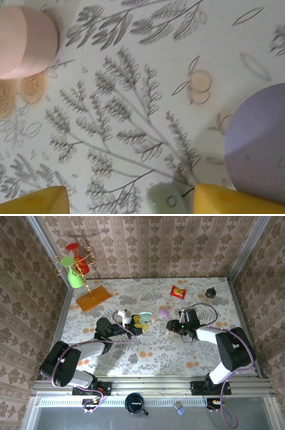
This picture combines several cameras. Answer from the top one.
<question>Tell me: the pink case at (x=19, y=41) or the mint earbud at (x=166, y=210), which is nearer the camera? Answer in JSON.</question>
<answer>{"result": "mint earbud"}</answer>
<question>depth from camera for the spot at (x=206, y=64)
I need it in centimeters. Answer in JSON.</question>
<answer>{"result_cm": 11.5}</answer>
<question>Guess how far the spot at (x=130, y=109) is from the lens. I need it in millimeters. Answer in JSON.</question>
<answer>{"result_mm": 139}</answer>
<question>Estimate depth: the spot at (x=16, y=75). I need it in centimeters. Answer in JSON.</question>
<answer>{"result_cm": 16.7}</answer>
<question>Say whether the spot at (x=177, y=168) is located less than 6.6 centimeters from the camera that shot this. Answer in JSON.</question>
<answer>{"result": false}</answer>
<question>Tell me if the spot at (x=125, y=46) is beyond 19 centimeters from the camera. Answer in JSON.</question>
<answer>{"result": false}</answer>
